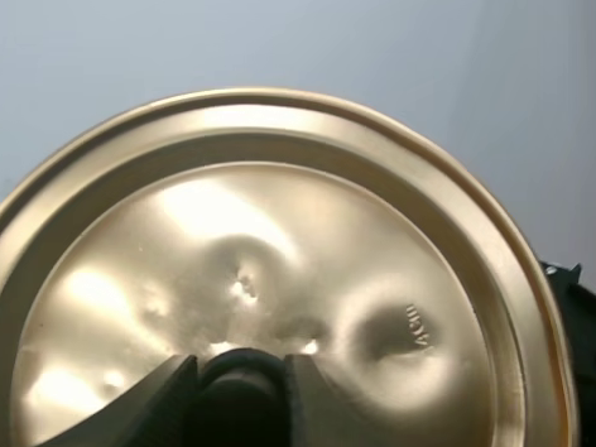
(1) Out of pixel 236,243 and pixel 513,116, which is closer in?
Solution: pixel 236,243
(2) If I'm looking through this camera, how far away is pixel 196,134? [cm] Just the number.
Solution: 14.7
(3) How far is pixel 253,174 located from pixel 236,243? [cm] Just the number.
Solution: 2.2
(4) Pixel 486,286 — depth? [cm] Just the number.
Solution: 13.9
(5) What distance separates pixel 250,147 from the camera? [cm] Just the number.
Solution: 15.0
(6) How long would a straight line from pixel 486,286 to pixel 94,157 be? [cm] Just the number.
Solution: 12.1
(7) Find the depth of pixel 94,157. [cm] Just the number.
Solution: 14.7
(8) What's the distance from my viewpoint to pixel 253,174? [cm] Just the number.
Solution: 15.3
